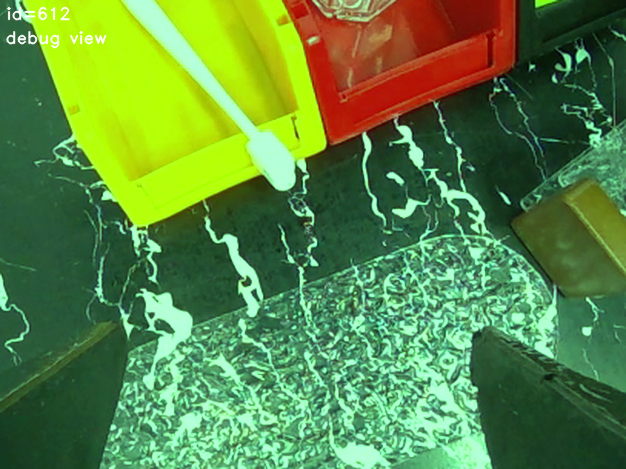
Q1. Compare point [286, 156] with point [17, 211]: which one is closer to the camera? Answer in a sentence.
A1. Looking at point [286, 156] and point [17, 211], what sits nearer the lens is point [286, 156].

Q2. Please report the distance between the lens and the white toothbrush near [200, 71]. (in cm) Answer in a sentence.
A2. Along the camera's viewing axis, the white toothbrush near [200, 71] is 34 centimeters out.

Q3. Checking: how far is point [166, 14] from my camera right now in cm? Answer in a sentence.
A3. Point [166, 14] appears at a camera distance of 39 centimeters.

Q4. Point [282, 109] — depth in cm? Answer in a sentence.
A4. By my estimate, point [282, 109] is 38 centimeters from the camera.

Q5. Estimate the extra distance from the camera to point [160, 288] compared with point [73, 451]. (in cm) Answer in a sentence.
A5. The depth of point [160, 288] exceeds that of point [73, 451] by 25 centimeters.

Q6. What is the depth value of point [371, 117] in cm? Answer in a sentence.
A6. Seen from the camera, point [371, 117] lies at a depth of 35 centimeters.

